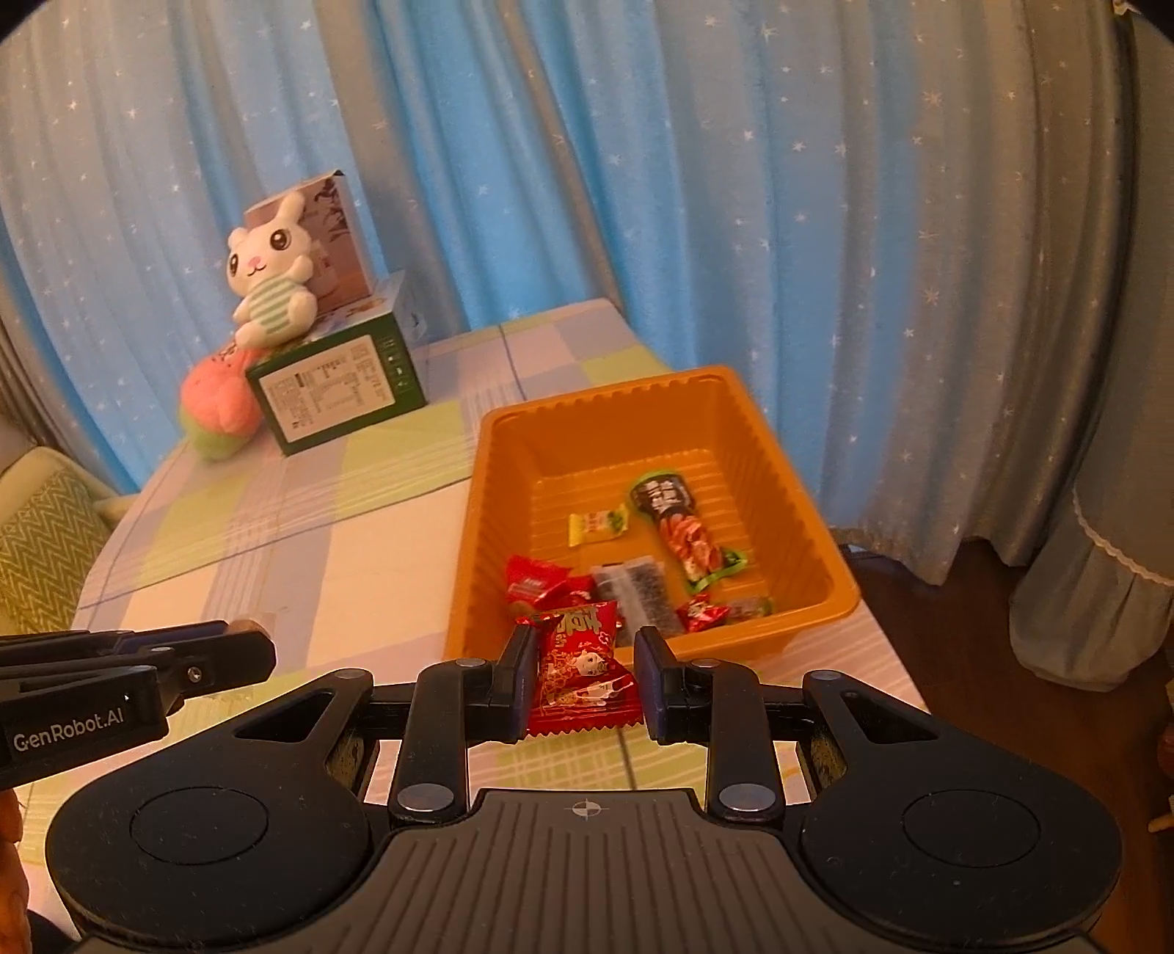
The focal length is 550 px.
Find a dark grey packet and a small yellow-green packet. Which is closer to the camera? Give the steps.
Dark grey packet: pixel (635, 588), depth ≈ 33.8 cm
Small yellow-green packet: pixel (599, 527), depth ≈ 40.4 cm
Compare the depths: 33.8 < 40.4
Answer: dark grey packet
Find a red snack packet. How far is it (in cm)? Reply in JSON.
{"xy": [580, 672], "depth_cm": 13.1}
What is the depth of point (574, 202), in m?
0.716
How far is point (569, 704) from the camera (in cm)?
12.6
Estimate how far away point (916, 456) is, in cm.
101.7
